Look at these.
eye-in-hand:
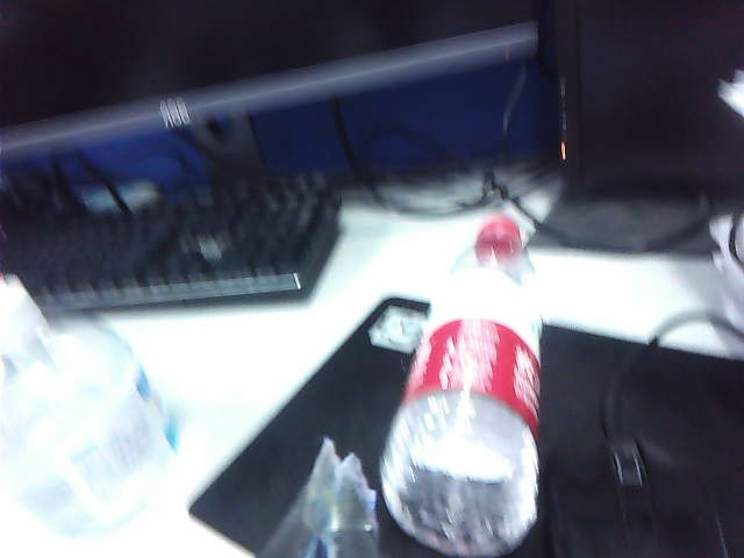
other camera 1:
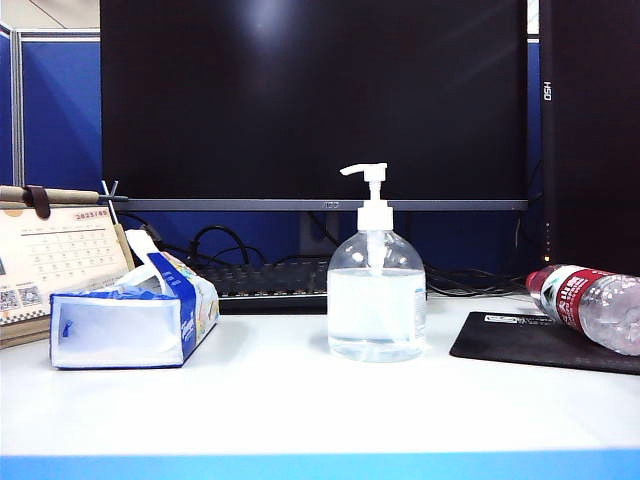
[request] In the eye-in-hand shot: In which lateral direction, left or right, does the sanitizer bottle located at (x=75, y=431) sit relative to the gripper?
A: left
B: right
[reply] A: left
